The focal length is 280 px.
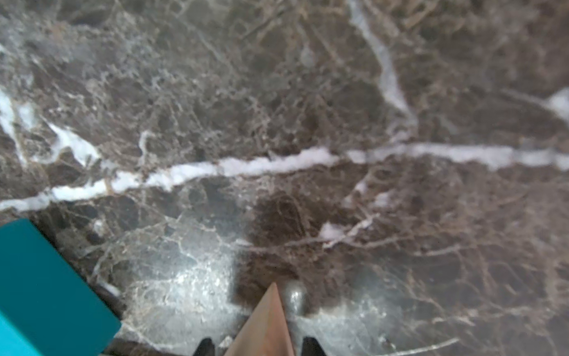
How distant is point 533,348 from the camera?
105mm

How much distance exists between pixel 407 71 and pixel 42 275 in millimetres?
143

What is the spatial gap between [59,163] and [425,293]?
0.144 meters

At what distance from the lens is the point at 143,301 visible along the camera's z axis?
0.110m

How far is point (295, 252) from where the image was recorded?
0.332 ft

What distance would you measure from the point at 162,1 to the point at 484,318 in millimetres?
147

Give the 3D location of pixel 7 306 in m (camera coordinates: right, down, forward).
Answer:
(-0.093, 0.040, 0.080)

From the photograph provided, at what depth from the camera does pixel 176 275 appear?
0.347 ft

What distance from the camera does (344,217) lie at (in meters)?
0.098

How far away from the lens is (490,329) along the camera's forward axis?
104mm

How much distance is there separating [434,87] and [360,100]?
0.021m

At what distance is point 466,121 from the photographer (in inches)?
3.52

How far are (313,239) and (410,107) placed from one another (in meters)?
0.050

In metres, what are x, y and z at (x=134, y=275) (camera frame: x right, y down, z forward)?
(-0.063, 0.038, 0.107)

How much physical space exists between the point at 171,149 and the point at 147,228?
0.032 meters

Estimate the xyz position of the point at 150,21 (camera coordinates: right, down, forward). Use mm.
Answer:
(-42, -46, 86)

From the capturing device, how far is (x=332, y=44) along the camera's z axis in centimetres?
8.6

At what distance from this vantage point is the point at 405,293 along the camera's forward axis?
10.3cm
